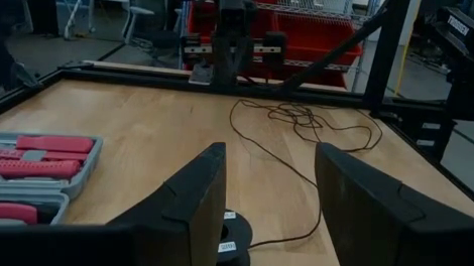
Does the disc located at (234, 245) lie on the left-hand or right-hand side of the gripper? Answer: left
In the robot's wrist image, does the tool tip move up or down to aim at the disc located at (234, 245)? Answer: down
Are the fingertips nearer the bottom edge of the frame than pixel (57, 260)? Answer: no
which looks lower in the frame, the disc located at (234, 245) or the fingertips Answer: the disc located at (234, 245)
